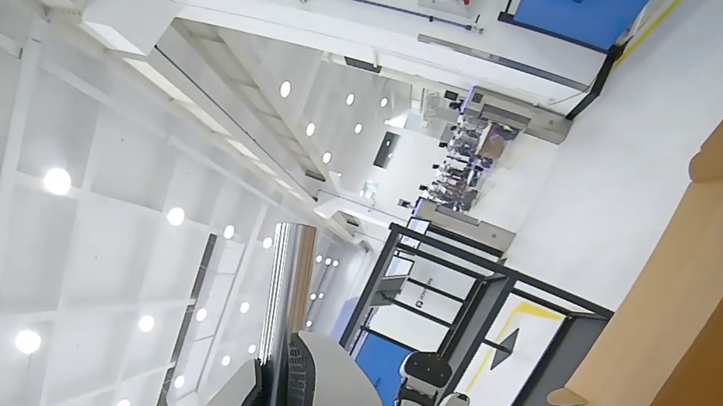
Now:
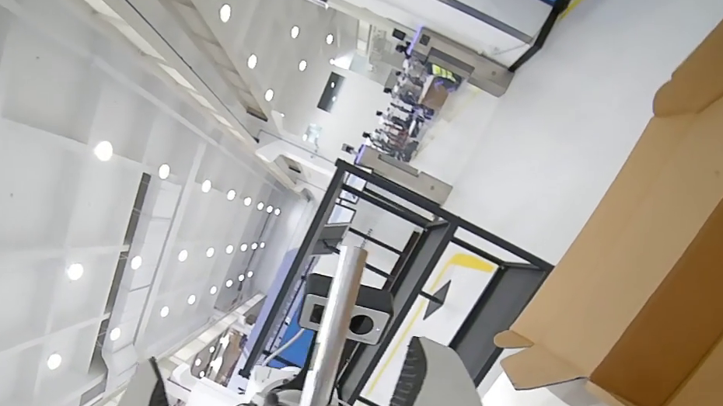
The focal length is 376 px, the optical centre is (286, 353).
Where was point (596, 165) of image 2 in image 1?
[658, 209]
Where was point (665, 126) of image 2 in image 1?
[703, 191]
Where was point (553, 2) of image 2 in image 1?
[607, 50]
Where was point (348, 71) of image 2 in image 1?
[403, 129]
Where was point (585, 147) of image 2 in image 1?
[644, 190]
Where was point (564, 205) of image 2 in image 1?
[627, 249]
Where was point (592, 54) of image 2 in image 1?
[644, 99]
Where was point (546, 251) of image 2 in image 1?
[611, 297]
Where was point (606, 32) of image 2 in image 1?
[658, 77]
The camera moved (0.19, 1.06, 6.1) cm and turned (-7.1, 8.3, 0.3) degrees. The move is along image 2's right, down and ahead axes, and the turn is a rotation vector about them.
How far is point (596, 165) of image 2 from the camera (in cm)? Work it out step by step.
Same point in image 1: (658, 209)
Lens distortion: too large to triangulate
Estimated depth: about 174.5 cm
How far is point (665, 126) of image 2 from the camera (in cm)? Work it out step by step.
Same point in image 1: (703, 191)
Lens distortion: too large to triangulate
Estimated depth: about 39.8 cm
